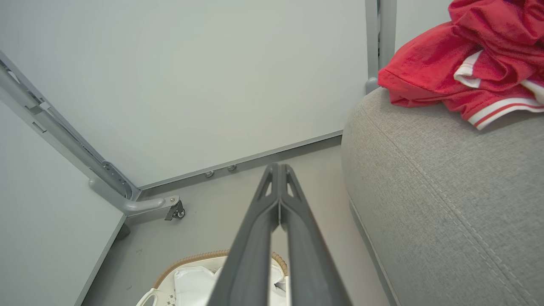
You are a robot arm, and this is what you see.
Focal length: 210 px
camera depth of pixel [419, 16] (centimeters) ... 53.5
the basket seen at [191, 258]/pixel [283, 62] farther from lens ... pixel [283, 62]
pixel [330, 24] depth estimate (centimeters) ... 54.0
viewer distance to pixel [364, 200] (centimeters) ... 35.0
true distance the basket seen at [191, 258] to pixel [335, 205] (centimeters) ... 40.2
